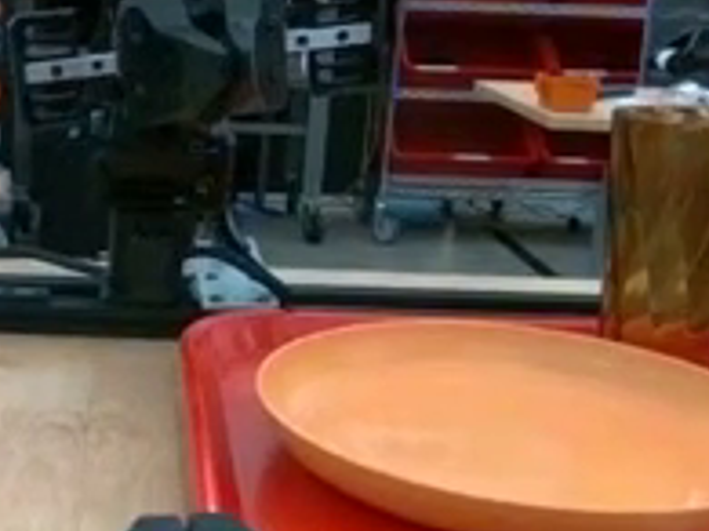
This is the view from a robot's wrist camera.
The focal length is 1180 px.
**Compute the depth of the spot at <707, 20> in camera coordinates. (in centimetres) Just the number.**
286.0

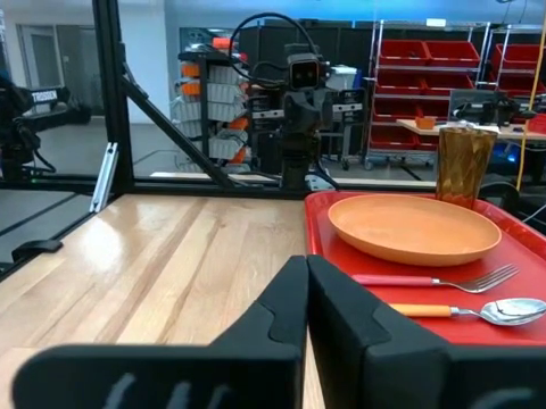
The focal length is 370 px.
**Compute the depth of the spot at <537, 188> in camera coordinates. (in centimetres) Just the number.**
339.4

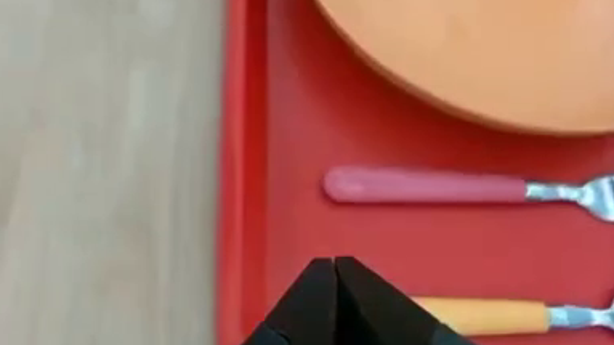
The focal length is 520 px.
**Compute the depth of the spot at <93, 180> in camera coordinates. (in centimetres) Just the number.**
23.2

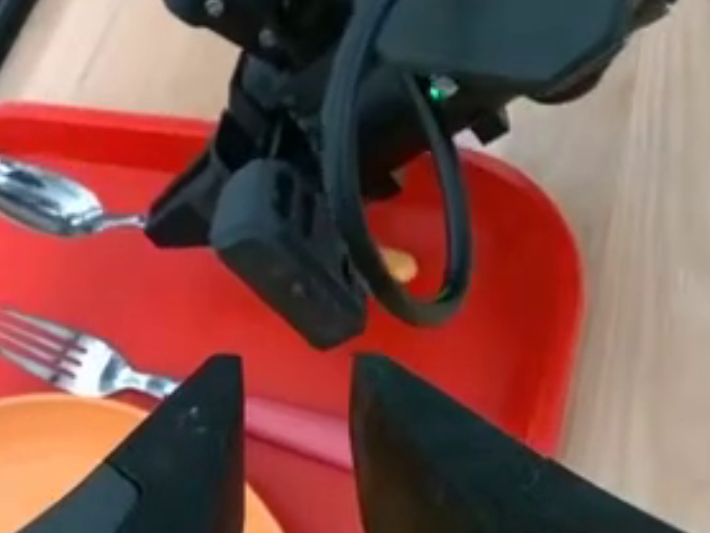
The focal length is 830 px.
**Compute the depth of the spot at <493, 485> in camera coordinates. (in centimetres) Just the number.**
7.2

